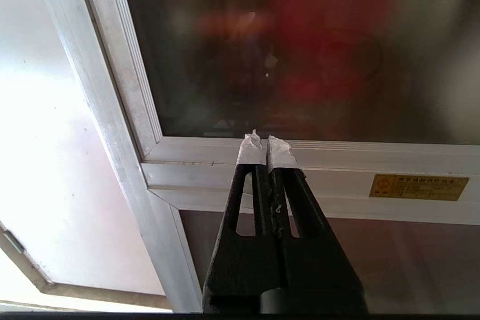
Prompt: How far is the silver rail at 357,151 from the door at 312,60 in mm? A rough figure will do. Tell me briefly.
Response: About 109 millimetres.

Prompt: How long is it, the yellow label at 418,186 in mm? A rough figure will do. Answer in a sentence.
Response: It's 94 millimetres long.

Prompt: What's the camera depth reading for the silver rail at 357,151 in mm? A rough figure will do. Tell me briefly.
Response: About 313 millimetres from the camera.

